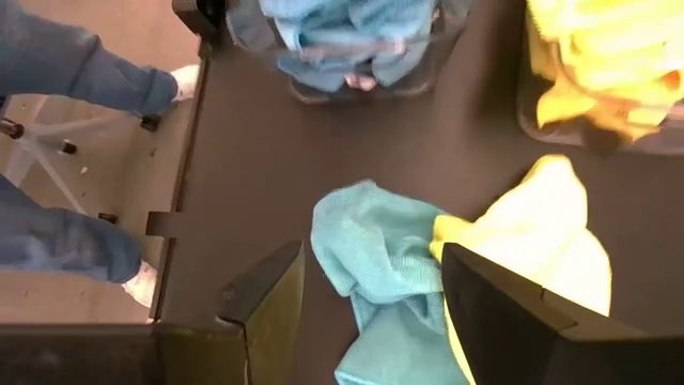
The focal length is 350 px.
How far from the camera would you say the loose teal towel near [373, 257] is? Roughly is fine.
0.22 m
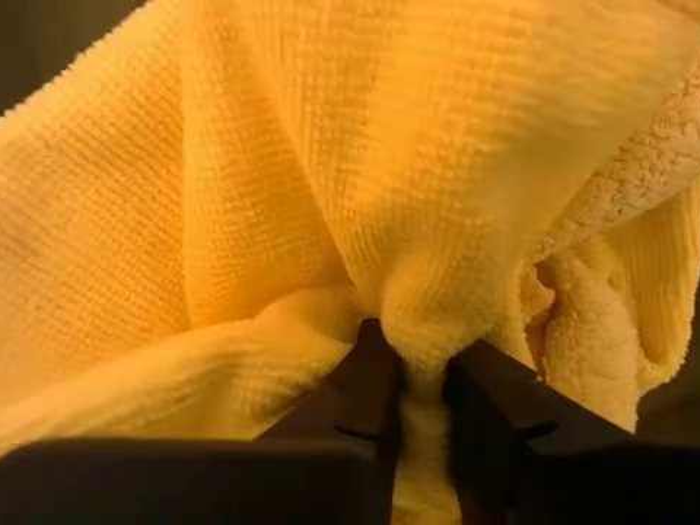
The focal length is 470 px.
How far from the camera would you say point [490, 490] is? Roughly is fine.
0.07 m
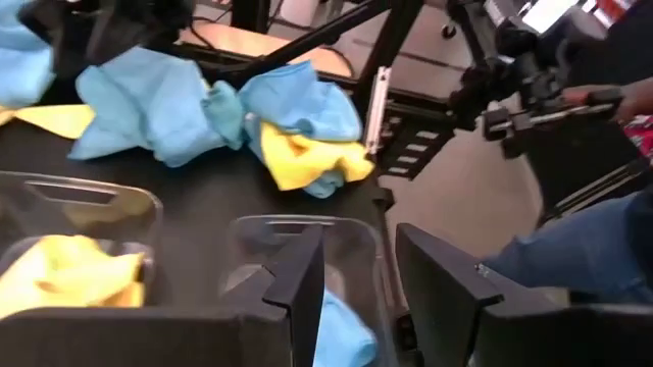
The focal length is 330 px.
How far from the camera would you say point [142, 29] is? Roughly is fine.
0.33 m
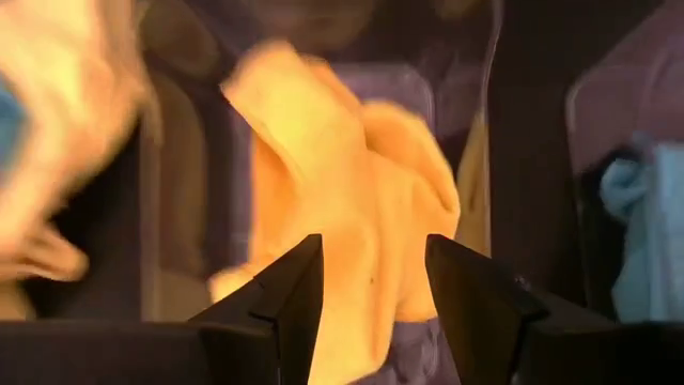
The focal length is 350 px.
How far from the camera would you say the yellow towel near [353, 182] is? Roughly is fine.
0.18 m
